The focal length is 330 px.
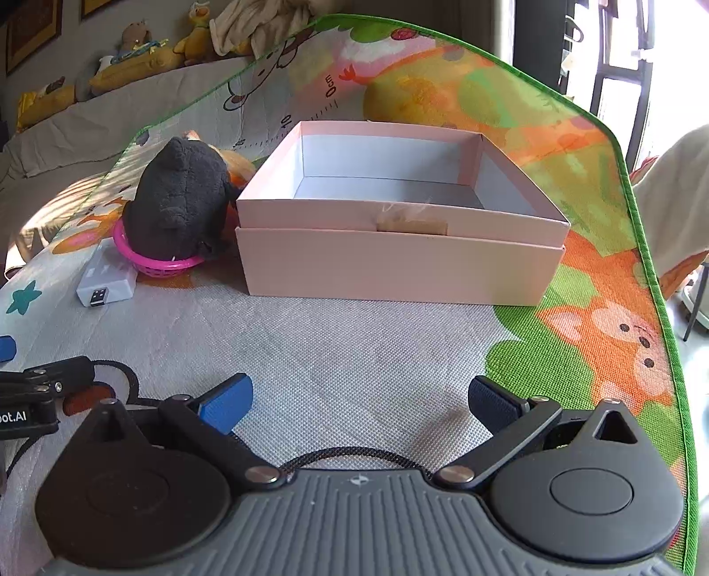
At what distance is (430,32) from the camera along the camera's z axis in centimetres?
36.6

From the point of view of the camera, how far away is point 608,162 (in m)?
0.295

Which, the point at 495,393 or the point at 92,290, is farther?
the point at 92,290

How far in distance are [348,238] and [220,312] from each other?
91 millimetres

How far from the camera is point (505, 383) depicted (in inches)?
6.18

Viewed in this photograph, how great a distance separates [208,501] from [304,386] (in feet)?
0.366

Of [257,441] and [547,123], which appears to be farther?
[547,123]

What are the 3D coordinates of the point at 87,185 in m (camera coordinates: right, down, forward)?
(-0.722, -0.294, 0.618)

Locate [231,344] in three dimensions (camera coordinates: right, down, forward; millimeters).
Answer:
(-71, 27, 173)

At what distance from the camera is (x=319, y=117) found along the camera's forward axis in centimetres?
45.1

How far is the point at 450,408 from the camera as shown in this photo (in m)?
0.148

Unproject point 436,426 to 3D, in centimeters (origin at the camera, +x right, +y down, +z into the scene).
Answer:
(3.5, 5.9, 14.0)

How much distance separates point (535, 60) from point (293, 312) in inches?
42.37

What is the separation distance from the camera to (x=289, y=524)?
42 mm

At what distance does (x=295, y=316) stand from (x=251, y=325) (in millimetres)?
26

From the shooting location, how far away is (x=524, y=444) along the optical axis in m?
0.064

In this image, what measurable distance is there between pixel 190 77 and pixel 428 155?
1.014 meters

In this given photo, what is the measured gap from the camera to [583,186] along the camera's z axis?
30.1cm

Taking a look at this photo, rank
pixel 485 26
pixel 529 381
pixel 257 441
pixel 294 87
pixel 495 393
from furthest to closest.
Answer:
pixel 485 26, pixel 294 87, pixel 529 381, pixel 257 441, pixel 495 393

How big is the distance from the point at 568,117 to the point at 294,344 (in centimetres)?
42.4

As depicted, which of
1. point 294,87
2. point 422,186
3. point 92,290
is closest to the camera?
point 92,290

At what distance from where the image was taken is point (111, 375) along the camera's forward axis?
0.132 meters
